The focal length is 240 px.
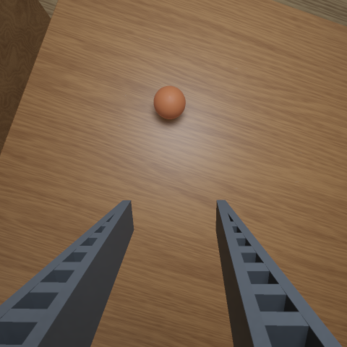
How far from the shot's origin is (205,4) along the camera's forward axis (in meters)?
0.466

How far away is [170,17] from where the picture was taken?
46.3 centimetres

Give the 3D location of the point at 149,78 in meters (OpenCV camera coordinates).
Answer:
(-0.044, -0.180, 0.455)

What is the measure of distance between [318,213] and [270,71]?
29.0 centimetres

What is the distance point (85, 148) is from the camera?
0.445m

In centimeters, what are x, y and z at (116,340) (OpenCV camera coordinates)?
(-10.0, 29.4, 42.6)

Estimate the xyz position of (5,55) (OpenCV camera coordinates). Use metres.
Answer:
(-0.474, -0.335, 0.701)

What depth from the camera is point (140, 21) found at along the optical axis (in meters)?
0.462

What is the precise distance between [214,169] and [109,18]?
1.145ft

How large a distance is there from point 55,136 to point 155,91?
201 millimetres

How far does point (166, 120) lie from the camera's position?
45.1 cm

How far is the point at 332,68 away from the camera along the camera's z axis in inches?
18.24

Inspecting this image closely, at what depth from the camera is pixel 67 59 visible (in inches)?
17.90

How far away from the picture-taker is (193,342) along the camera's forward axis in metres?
0.428

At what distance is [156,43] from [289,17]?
0.272 meters

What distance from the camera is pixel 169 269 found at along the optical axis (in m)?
0.435

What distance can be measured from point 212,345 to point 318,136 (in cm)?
43.9
